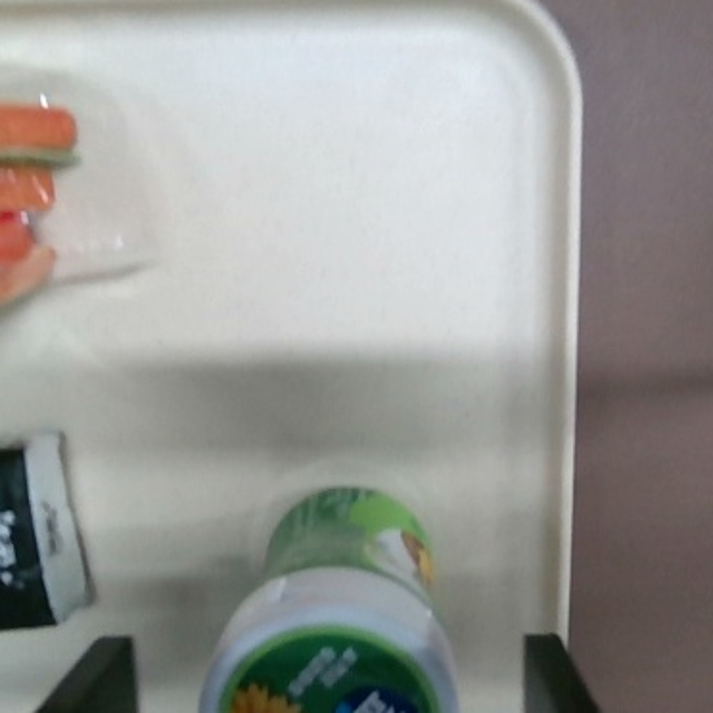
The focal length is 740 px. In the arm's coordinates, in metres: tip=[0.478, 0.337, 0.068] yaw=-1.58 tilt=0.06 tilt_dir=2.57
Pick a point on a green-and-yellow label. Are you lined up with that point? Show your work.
Green-and-yellow label: at (328, 712)
Going straight down, the gripper lands at: (335, 649)
Offset right in the picture ≈ -0.001 m
Offset up in the picture ≈ -0.010 m
Picture right, in the arm's axes = (cos(yaw), sin(yaw)) = (cos(-1.58), sin(-1.58)) = (-0.009, -1.000)
Picture up, in the arm's axes = (-sin(yaw), cos(yaw)) = (1.000, -0.009)
Move = offset right × picture right + offset up × picture up = -0.001 × (-0.009, -1.000) + (-0.010) × (1.000, -0.009) = (-0.010, 0.001) m
New position = tip + move = (0.478, 0.337) + (-0.010, 0.001) = (0.468, 0.338) m
Distance to move = √((-0.010)² + 0.001²) = 0.010 m
Lined up (within 0.02 m)? 0.010 < 0.02, so yes
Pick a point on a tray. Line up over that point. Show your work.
Tray: at (355, 307)
Going straight down, the gripper lands at: (335, 649)
Offset right in the picture ≈ 0.001 m
Offset up in the picture ≈ 0.067 m
Picture right, in the arm's axes = (cos(yaw), sin(yaw)) = (cos(-1.58), sin(-1.58)) = (-0.009, -1.000)
Picture up, in the arm's axes = (-sin(yaw), cos(yaw)) = (1.000, -0.009)
Move = offset right × picture right + offset up × picture up = 0.001 × (-0.009, -1.000) + 0.067 × (1.000, -0.009) = (0.067, -0.002) m
New position = tip + move = (0.478, 0.337) + (0.067, -0.002) = (0.545, 0.335) m
Distance to move = √(0.067² + (-0.002)²) = 0.067 m
Lined up already (within 0.02 m)? 0.067 ≥ 0.02, so no
